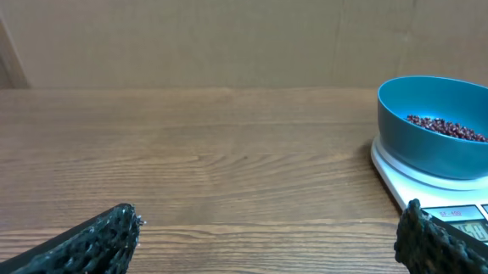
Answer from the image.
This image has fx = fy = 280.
To center the gripper on the scale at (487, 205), go left or right?
right
Which is the shorter reach from the fingertips, the display or the bowl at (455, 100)?
the display
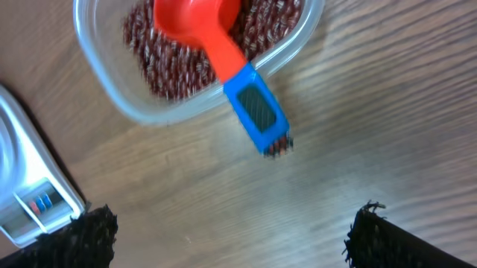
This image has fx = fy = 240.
To center the gripper on the bowl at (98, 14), go left or right?
left
Which is the shorter reach from the fingertips, the blue handle or the red scoop?
the blue handle
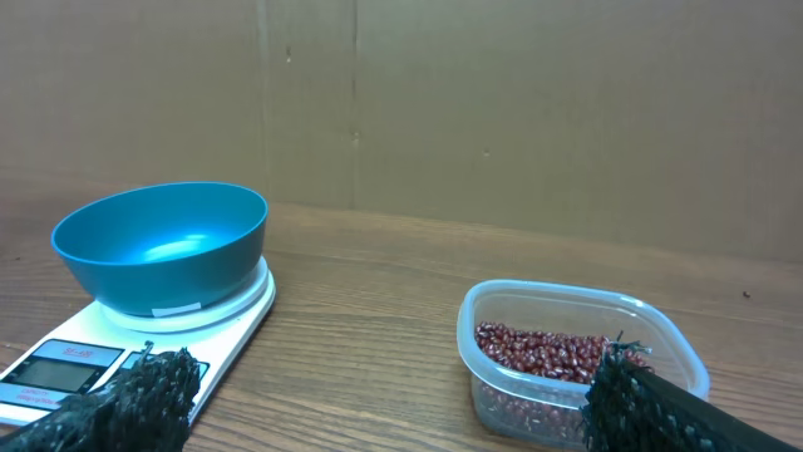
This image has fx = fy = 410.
To center the gripper on the white scale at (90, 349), go left or right?
left
